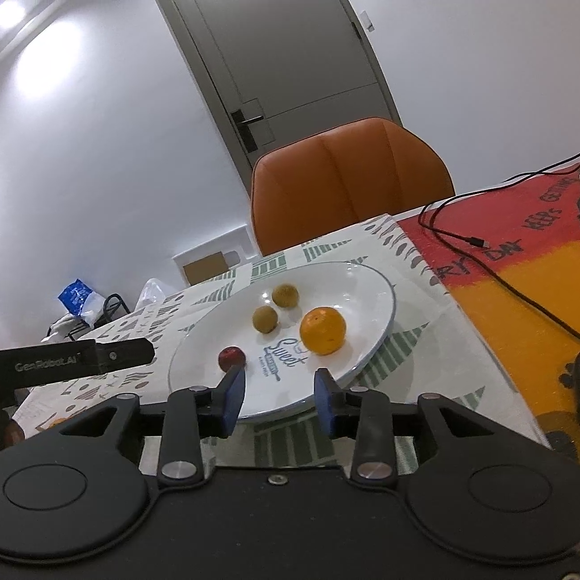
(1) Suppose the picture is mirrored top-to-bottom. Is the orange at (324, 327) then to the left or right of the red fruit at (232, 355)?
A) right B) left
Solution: A
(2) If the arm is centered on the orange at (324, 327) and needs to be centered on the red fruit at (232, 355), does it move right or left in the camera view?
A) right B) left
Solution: B
